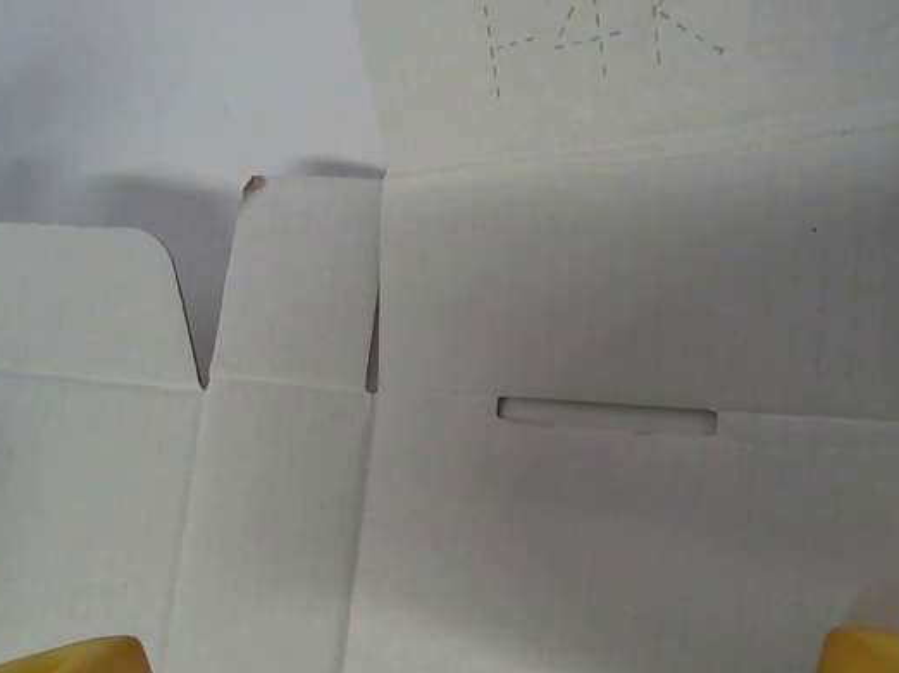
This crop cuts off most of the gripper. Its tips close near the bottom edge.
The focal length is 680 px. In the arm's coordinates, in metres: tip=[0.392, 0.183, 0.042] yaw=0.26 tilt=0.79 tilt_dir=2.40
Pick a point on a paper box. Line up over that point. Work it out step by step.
Paper box: pixel (610, 568)
Where the gripper would land: (549, 644)
Error right in the picture ≈ 0.012 m
Error up in the picture ≈ 0.012 m
Picture right, in the arm's axes = (cos(yaw), sin(yaw)) = (cos(0.26), sin(0.26)) = (0.966, 0.257)
Picture up, in the arm's axes = (-sin(yaw), cos(yaw)) = (-0.257, 0.966)
Move = error right × picture right + error up × picture up = 0.012 × (0.966, 0.257) + 0.012 × (-0.257, 0.966) = (0.009, 0.015) m
Target = tip + move = (0.392, 0.183) + (0.009, 0.015) = (0.401, 0.198) m
Length of the move = √(0.009² + 0.015²) = 0.017 m
Lined up to begin with (within 0.02 m)? 0.017 < 0.02, so yes
